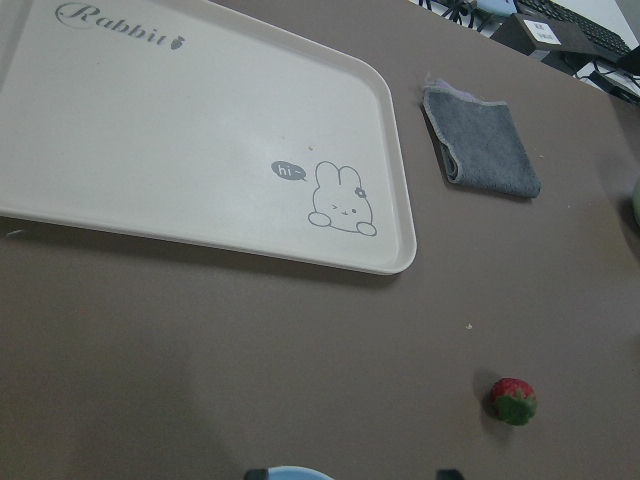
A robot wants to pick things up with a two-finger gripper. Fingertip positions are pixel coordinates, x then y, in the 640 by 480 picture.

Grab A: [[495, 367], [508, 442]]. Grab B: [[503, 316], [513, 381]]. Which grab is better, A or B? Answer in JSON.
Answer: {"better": "A", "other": "misses"}

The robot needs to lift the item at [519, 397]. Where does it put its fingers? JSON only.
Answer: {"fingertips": [[492, 361], [515, 448]]}

